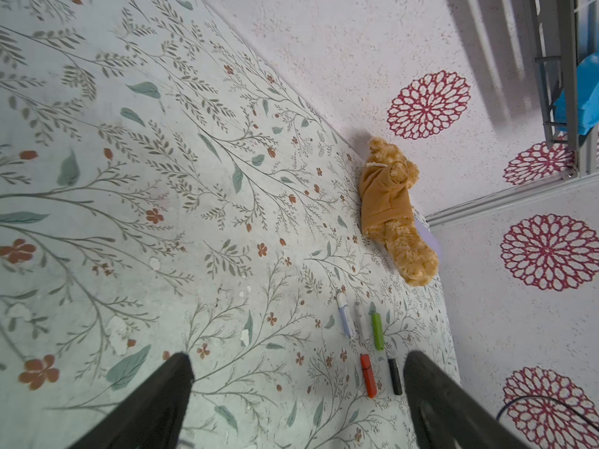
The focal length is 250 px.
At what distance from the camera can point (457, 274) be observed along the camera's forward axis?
861mm

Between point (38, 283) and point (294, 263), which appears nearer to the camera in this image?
point (38, 283)

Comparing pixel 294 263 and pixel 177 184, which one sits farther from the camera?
pixel 294 263

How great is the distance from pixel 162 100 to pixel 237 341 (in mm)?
263

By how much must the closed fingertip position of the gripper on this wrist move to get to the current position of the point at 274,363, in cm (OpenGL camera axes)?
(-3.1, -9.9, -19.5)

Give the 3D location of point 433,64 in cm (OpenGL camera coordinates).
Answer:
(25.9, 29.0, -47.7)

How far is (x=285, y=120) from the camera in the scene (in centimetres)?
44.6

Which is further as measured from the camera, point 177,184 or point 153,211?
point 177,184

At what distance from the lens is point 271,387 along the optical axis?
0.917 ft

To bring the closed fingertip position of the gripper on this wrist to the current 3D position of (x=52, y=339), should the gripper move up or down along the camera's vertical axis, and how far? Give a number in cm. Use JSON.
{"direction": "down", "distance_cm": 2.4}

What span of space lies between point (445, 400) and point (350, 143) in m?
0.63

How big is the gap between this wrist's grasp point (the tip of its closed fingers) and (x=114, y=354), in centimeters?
17.7

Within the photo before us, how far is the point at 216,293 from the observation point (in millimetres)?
266

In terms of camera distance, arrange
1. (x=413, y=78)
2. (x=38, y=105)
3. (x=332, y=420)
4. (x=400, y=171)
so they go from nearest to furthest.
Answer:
(x=38, y=105) → (x=332, y=420) → (x=400, y=171) → (x=413, y=78)

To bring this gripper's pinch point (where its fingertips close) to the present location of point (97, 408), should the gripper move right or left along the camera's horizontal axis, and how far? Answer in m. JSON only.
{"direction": "left", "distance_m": 0.142}

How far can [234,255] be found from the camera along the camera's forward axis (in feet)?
0.97

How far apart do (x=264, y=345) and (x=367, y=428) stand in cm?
23.0

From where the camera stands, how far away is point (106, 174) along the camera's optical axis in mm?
227

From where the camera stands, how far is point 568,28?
31.5cm

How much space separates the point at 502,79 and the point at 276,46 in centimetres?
45.6

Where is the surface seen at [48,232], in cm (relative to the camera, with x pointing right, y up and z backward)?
(-18.5, -0.5, -18.8)

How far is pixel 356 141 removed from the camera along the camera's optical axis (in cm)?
63.4

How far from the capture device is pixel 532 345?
26.60 inches

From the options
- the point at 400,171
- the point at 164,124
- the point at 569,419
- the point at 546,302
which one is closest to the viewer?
the point at 164,124

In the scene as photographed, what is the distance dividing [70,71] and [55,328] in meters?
0.21

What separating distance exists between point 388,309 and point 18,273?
1.737 feet

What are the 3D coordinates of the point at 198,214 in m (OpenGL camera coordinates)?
(-0.111, 0.010, -0.279)
